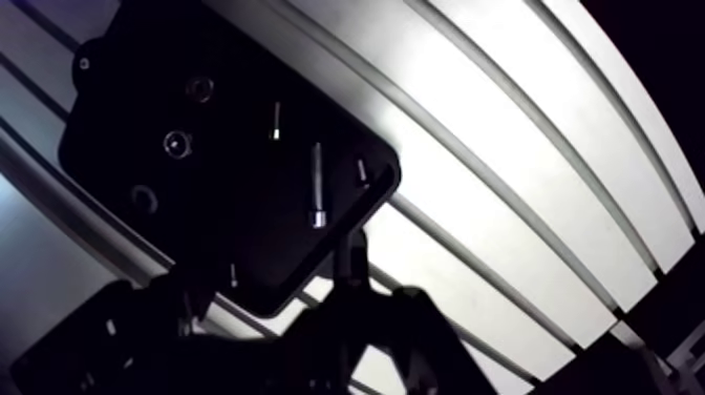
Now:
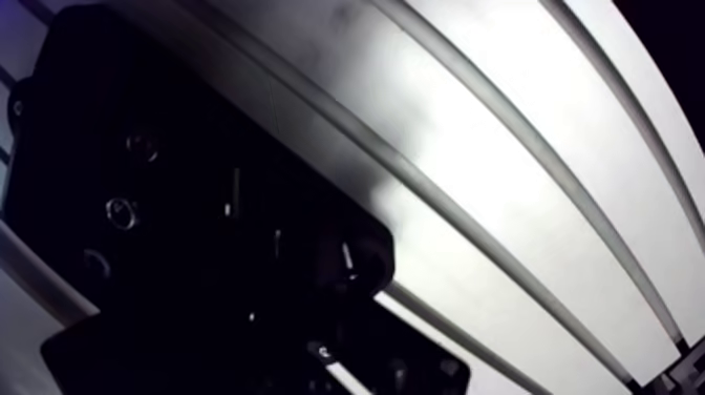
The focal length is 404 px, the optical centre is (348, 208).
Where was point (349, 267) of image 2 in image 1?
[363, 179]
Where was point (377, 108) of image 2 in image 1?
[384, 55]
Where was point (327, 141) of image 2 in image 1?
[348, 80]
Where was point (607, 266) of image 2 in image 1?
[577, 185]
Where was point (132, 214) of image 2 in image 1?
[187, 144]
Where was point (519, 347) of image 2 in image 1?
[510, 261]
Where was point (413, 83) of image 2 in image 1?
[410, 36]
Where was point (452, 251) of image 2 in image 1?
[446, 168]
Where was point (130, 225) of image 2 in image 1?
[184, 154]
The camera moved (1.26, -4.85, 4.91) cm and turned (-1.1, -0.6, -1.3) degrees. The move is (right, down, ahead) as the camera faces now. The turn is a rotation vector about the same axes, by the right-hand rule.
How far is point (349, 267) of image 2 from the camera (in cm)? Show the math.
Same point in image 1: (363, 179)
Lens distortion: small
With the camera's turn undone = (363, 179) rotated by (1.1, 0.6, 1.3) degrees = (368, 172)
Disparity in y = 172 - 267 = -95 px
Pixels from centre = 172 - 208 = -36 px
Depth = (focal length · move down - pixels from centre · move ahead) / disparity = (404 · (-4.85) - (-36) · 4.91) / (-95) = (-1959.4 - (-176.76)) / (-95) = -1782.64 / (-95) = 18.8 cm
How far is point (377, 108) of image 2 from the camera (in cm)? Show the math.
Same point in image 1: (384, 55)
Lens distortion: too large to triangulate
Depth by eye ≈ 16.3 cm
